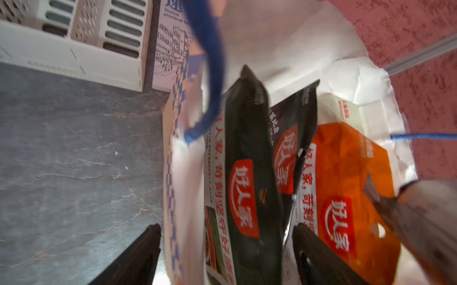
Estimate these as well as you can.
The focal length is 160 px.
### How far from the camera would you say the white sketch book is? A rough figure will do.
Around 0.35 meters

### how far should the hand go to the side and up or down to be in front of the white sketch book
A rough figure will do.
Left 0.11 meters; up 0.12 meters

